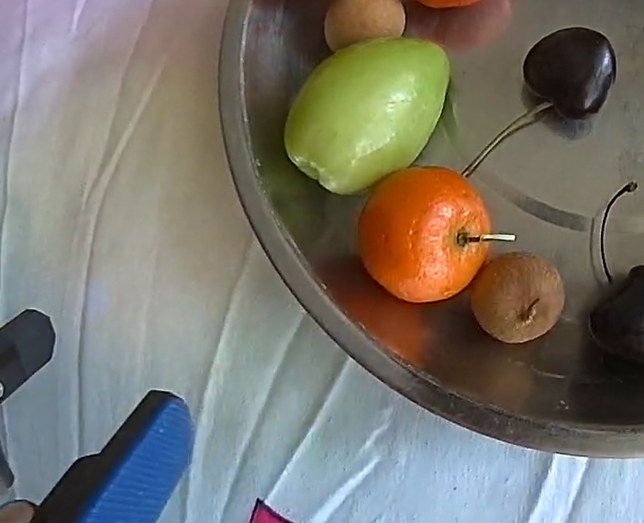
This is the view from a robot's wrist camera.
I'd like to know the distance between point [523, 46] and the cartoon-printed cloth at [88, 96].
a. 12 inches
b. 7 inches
b
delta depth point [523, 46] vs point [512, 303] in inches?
1 inch
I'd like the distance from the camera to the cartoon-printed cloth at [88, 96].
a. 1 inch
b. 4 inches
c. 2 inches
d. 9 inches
d
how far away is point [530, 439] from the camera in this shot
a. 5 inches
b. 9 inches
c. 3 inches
a
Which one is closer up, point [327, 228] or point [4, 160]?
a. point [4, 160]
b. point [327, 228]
b
